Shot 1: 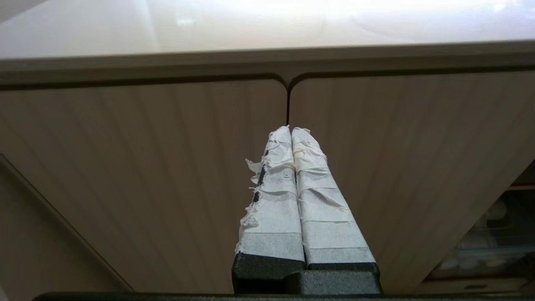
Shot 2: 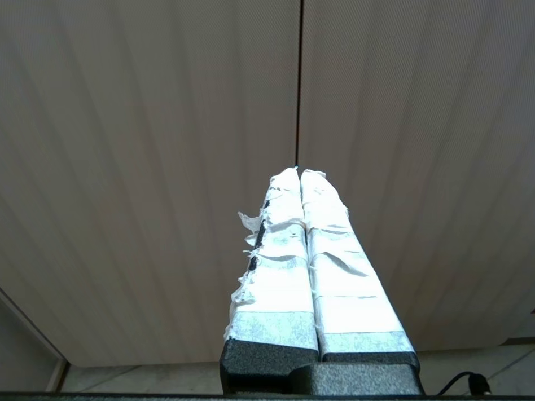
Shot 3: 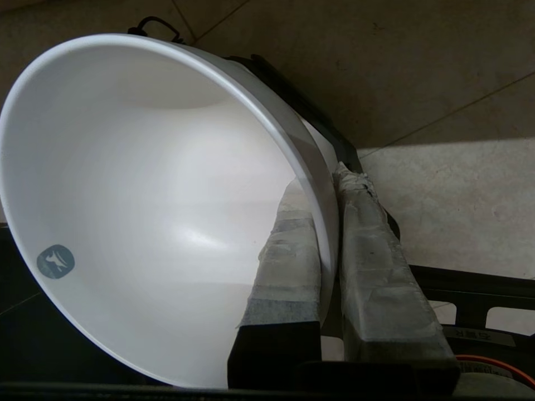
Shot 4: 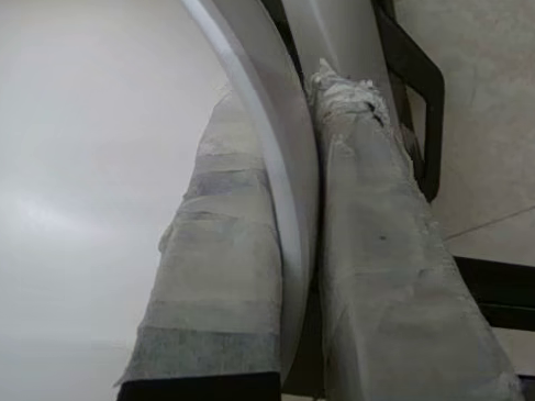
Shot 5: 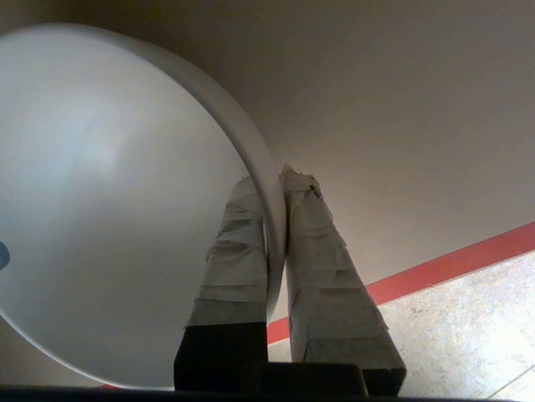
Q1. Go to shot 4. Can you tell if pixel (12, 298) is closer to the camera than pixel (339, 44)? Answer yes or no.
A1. yes

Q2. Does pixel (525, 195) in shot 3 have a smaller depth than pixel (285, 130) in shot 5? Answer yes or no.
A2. no

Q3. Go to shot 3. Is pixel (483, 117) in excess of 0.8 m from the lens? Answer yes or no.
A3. no

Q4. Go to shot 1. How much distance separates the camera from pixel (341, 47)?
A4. approx. 0.304 m

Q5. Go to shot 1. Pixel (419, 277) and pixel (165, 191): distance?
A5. approx. 0.754 m

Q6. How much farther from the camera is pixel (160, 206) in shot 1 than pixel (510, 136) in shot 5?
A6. 0.357 m

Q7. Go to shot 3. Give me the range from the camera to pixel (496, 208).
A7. approx. 0.584 m

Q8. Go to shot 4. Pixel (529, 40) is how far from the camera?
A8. approx. 0.885 m

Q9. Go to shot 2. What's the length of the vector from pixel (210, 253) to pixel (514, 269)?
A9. approx. 0.441 m

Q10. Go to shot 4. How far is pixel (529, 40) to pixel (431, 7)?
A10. approx. 0.129 m

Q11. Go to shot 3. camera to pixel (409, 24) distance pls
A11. approx. 0.543 m

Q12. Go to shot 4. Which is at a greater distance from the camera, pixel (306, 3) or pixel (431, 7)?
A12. pixel (431, 7)

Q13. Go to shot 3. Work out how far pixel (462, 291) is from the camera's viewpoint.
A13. approx. 0.200 m

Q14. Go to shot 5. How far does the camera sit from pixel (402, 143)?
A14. approx. 0.128 m

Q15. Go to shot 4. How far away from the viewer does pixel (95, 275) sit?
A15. approx. 0.156 m

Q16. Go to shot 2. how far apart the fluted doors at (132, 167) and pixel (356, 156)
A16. approx. 0.227 m

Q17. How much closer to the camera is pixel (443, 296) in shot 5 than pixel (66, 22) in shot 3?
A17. 0.129 m

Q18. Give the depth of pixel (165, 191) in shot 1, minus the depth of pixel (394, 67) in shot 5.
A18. 0.323 m

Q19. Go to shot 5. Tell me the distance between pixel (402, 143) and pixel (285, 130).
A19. approx. 0.042 m

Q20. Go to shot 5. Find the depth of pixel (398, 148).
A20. approx. 0.129 m

